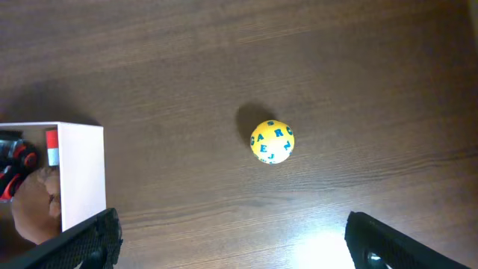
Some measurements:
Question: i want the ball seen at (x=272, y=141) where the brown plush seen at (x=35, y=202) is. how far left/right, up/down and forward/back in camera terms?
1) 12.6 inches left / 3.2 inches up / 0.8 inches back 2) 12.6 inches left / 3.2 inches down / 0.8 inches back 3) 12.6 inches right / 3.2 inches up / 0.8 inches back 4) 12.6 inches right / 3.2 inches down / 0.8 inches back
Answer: 2

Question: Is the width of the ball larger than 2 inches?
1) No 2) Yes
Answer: 2

